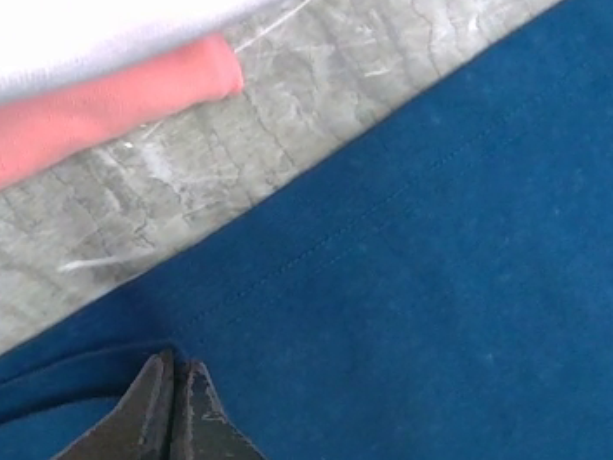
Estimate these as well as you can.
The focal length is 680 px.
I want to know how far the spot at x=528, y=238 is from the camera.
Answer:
about 21.0cm
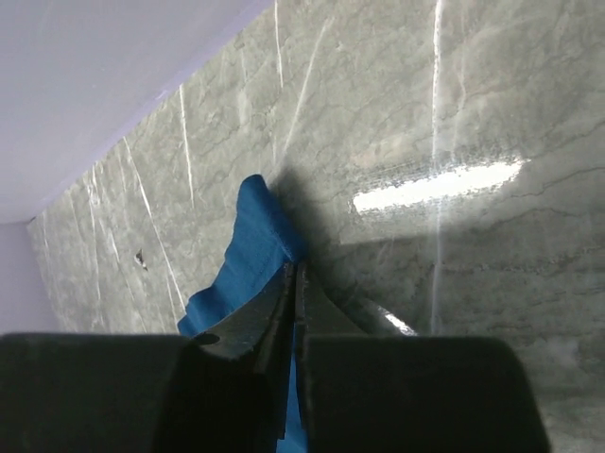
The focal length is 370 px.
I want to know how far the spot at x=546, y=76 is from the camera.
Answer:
about 8.7cm
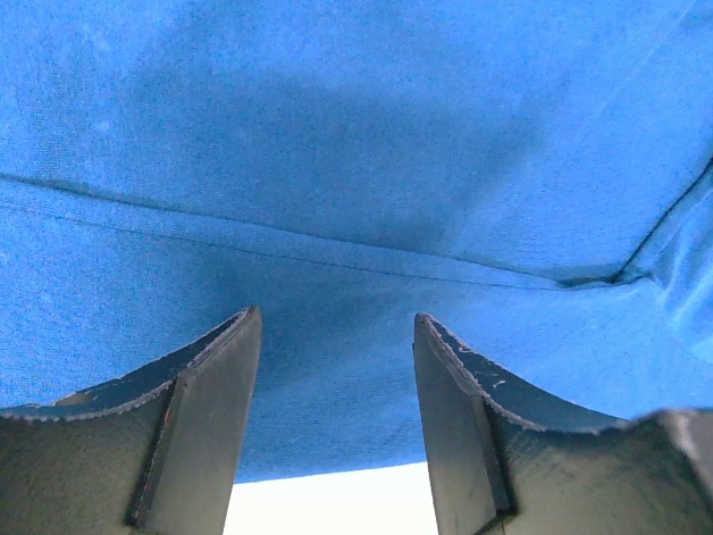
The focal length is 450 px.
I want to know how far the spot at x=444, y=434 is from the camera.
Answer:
about 9.6cm
